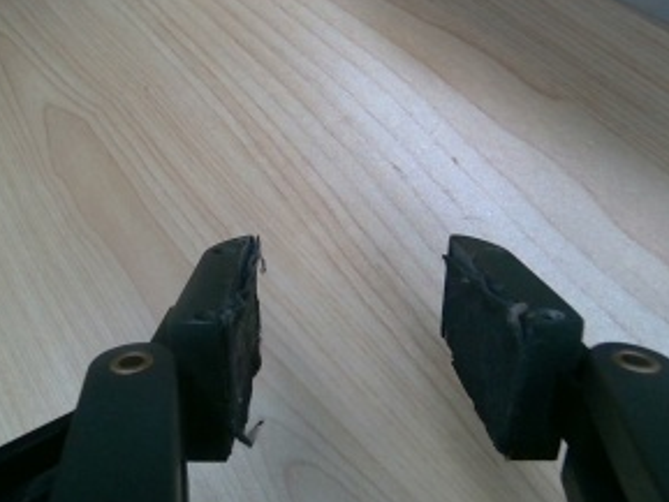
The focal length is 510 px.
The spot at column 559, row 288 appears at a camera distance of 137 millimetres.
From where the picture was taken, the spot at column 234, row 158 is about 174 millimetres away.
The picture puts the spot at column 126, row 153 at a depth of 187 millimetres.
